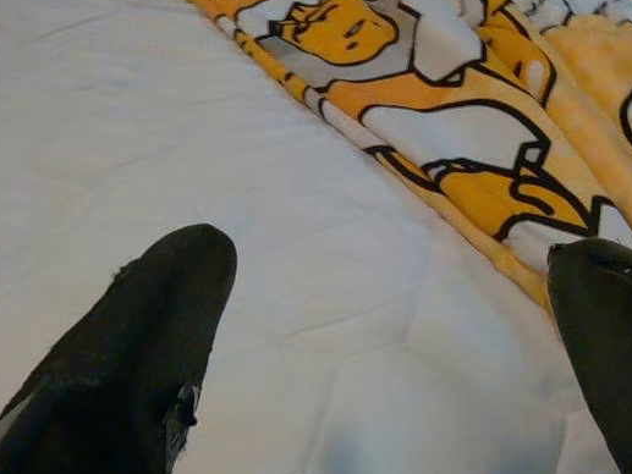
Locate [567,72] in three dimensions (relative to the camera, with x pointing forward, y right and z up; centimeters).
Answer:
(36.4, 19.3, 12.6)

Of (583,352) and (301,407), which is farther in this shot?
(301,407)

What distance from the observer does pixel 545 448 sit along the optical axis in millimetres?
251

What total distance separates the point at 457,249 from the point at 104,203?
9.82 inches

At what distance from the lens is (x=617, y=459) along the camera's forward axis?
7.4 cm

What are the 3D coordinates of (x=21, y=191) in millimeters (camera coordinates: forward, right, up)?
(382, -220, 34)

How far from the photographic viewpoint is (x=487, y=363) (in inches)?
10.50

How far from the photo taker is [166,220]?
34.8 centimetres

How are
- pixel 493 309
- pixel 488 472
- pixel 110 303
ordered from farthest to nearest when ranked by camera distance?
1. pixel 493 309
2. pixel 488 472
3. pixel 110 303

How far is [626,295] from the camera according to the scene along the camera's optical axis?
7.6 cm

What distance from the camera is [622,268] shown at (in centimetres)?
8.0

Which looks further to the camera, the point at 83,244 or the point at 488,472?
the point at 83,244

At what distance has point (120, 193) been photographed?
1.215 feet

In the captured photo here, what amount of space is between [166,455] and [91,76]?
0.497 m

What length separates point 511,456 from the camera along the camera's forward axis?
0.811ft

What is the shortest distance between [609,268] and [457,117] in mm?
302

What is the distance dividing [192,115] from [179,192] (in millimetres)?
97

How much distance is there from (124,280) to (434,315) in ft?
0.750

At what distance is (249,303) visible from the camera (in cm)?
29.7

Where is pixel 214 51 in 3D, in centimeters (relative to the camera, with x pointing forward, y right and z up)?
(50.0, -10.2, 18.6)

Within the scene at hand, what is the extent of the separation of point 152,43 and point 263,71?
0.460 feet

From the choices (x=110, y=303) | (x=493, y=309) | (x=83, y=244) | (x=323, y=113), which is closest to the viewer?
(x=110, y=303)

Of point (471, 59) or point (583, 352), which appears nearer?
point (583, 352)
